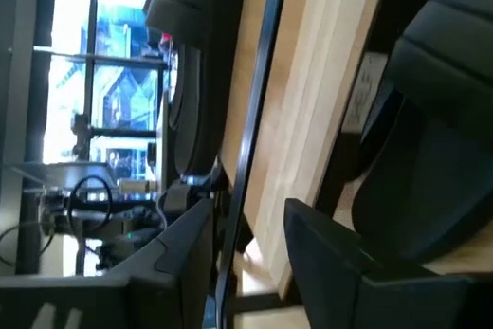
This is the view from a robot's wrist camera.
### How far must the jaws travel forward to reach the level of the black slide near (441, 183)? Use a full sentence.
Only counting the approach direction, the black slide near (441, 183) is forward of the fingertip plane by 8.6 cm.

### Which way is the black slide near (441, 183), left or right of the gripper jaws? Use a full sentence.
To bring the tool in line with the black slide near (441, 183), nudge it right.

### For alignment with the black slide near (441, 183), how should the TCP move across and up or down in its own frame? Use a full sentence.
Aligning the claw with the black slide near (441, 183) in gripper coordinates takes 13.2 cm to the right and 2.9 cm down.

